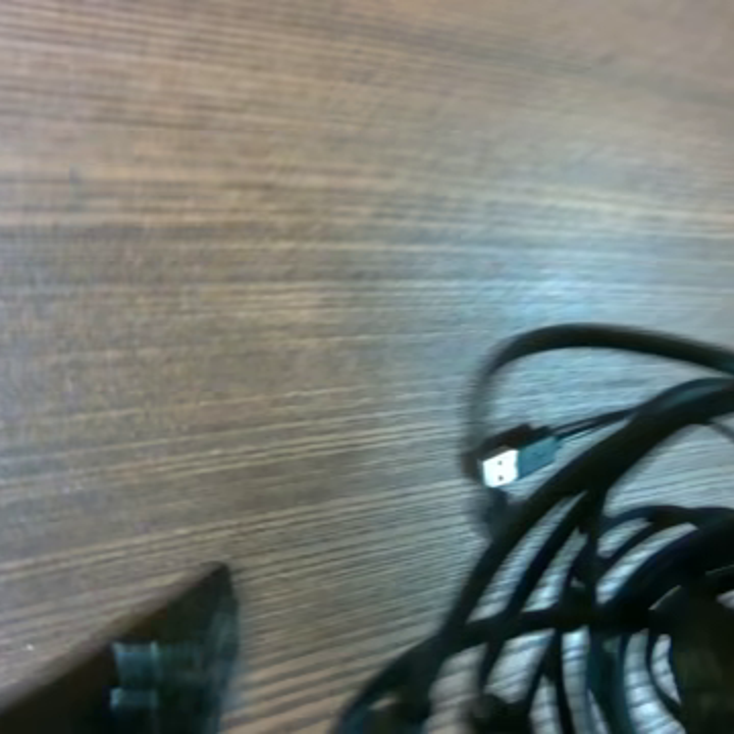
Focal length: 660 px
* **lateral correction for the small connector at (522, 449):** right
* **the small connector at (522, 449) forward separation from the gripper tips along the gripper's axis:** 12 centimeters
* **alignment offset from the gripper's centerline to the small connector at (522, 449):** right: 2 centimeters / down: 5 centimeters
